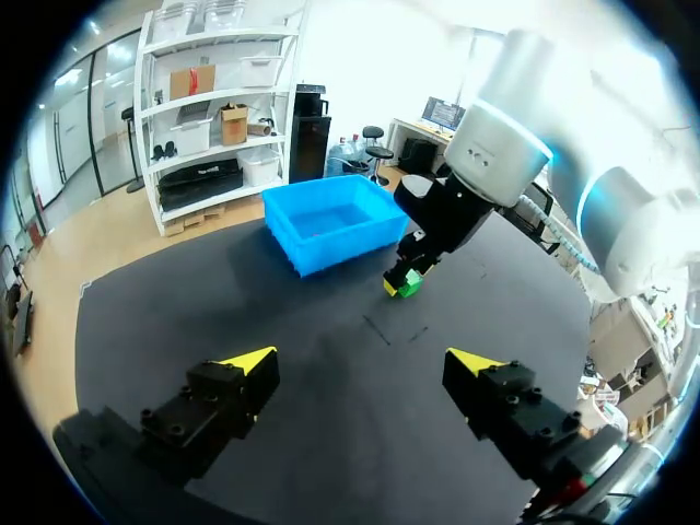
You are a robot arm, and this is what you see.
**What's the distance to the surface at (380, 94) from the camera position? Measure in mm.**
2031 mm

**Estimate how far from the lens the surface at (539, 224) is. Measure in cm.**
115.7 cm

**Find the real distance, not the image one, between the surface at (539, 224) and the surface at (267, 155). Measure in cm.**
210.6 cm

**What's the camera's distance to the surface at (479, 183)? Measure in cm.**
18.1 cm

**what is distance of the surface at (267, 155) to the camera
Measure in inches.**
64.4 in

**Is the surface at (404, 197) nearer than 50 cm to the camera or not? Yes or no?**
yes

